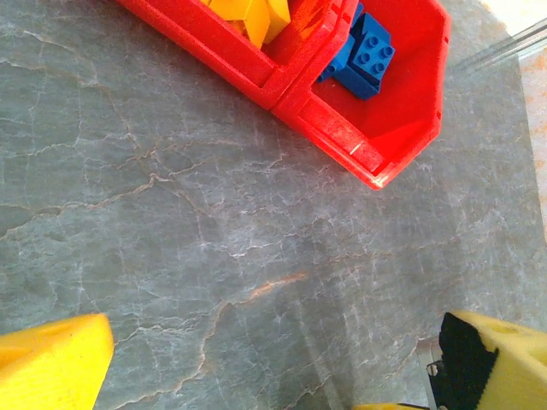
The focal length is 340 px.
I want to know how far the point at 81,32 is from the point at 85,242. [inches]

Around 5.0 inches.

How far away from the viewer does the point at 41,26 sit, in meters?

About 0.190 meters.

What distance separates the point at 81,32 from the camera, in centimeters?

It's roughly 20.2 centimeters from the lens.

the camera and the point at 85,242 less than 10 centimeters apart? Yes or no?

No.

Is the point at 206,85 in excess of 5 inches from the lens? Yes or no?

Yes.

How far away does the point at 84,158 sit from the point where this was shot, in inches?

Approximately 7.5 inches.

